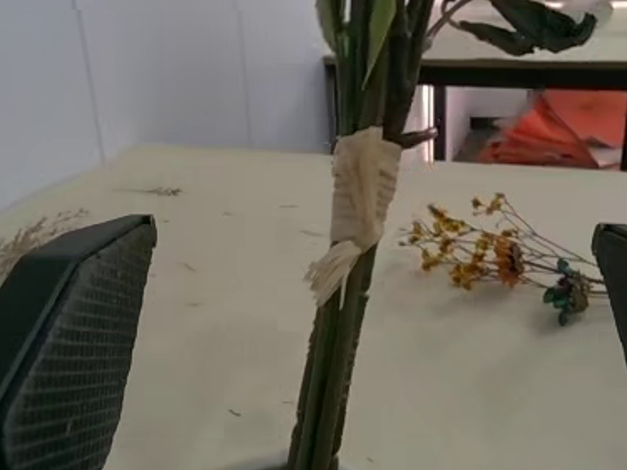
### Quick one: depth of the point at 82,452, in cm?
Roughly 7.7 cm.

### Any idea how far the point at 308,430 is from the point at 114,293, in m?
Roughly 0.050 m.

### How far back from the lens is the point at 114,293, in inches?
Roughly 3.4 in.

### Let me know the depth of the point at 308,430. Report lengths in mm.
Roughly 121 mm.

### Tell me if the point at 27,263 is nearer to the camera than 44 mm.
No.

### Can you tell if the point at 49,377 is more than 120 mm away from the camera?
No.

